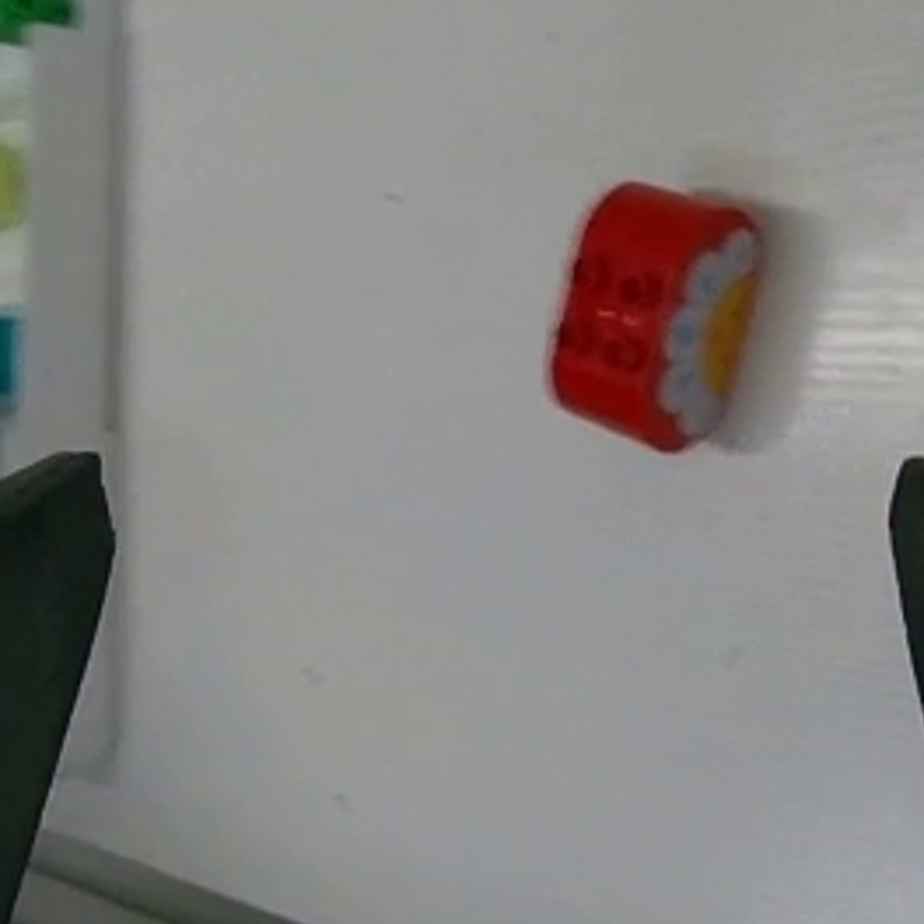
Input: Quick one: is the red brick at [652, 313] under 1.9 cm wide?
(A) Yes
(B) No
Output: B
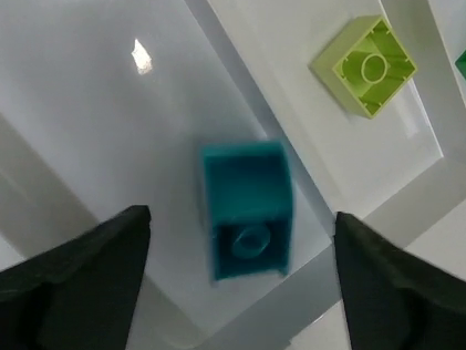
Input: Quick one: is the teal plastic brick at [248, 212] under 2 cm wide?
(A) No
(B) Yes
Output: A
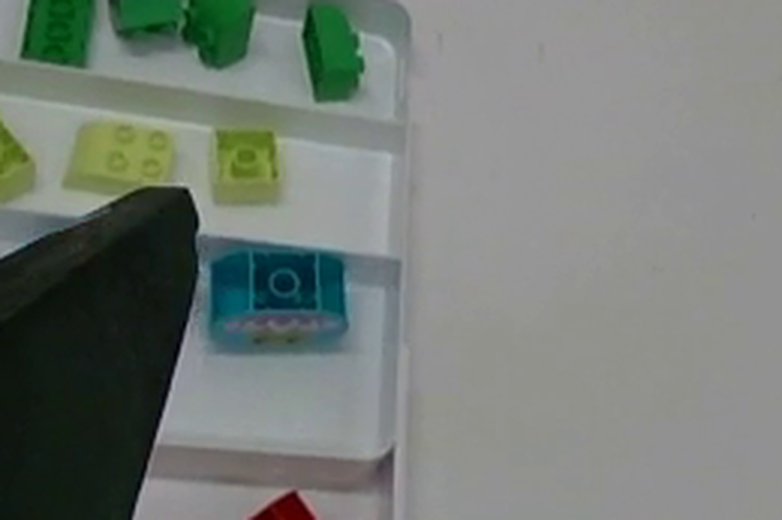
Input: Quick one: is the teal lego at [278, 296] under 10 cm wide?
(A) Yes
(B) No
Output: A
